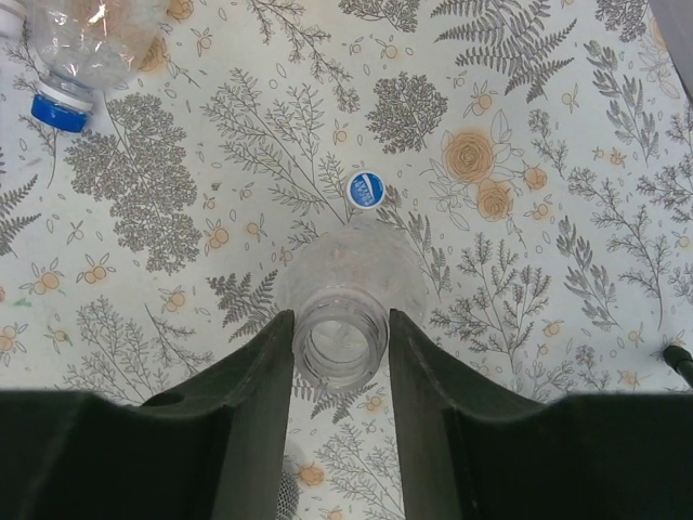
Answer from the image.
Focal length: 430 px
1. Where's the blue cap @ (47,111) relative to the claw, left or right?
left
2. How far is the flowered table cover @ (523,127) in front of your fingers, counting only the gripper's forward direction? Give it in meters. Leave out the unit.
0.215
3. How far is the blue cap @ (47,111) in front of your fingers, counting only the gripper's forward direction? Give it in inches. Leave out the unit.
6.7
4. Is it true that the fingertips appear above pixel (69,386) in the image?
yes
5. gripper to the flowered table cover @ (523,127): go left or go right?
right
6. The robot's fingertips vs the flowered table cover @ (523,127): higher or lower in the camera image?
lower
